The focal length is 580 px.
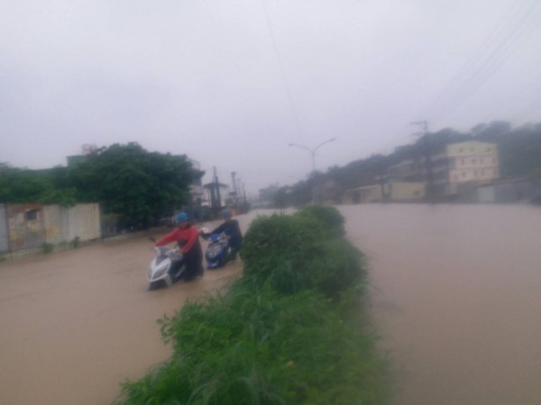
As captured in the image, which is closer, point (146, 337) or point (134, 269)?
point (146, 337)

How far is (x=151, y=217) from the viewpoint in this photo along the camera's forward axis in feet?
110

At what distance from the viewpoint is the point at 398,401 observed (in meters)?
4.17

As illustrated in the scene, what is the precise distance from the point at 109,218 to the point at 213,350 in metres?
28.4

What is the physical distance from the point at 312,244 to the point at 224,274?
10.8 ft

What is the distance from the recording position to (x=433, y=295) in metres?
7.65

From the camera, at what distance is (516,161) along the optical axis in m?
17.4

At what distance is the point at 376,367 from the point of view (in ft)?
12.6

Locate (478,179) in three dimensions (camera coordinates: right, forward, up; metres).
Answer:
(7.04, 19.75, 0.78)

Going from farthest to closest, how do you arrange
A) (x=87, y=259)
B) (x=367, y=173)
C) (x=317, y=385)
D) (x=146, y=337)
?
(x=367, y=173) > (x=87, y=259) > (x=146, y=337) > (x=317, y=385)

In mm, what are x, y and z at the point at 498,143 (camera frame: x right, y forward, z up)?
(6893, 17641, 1788)

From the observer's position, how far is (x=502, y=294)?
24.6 feet

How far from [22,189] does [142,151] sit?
8.81m

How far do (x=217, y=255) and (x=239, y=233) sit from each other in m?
0.64

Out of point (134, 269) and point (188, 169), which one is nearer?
point (134, 269)

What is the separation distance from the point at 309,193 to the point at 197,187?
33.8 meters

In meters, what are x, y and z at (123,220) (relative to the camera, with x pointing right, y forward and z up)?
(-8.31, 32.84, -0.99)

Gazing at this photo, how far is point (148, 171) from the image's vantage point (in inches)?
1288

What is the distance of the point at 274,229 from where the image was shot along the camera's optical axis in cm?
775

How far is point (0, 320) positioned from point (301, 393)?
6.95 m

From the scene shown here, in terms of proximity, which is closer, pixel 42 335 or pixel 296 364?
pixel 296 364

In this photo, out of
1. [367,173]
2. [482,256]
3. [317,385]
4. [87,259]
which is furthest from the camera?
[367,173]

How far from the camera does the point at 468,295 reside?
7.57 m
